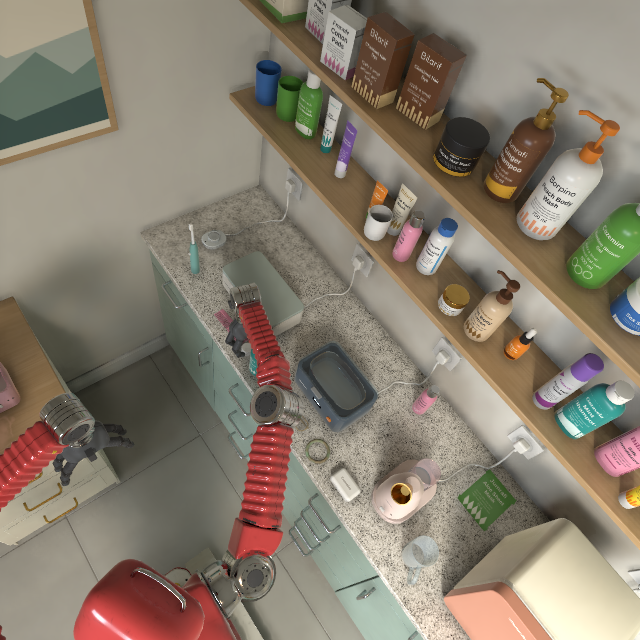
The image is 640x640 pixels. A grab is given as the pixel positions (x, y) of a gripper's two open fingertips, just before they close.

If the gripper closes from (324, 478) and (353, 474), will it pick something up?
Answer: Yes

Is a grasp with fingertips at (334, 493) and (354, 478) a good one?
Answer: Yes

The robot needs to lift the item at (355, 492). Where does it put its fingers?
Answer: [[333, 493], [353, 476]]

